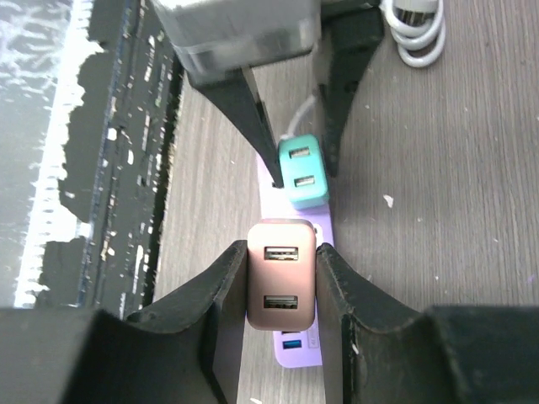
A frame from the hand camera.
**Question:** For my lab report, what is the width of the teal two-port plug at (301, 151) in centimetres?
**Answer:** 2.5

**Question:** What's the spatial distance between the teal two-port plug at (301, 151) and the purple socket strip at (303, 357) in centimetres?
**Answer:** 13.7

**Question:** Longest side of the teal two-port plug at (301, 151) — how long in centimetres?
**Answer:** 4.4

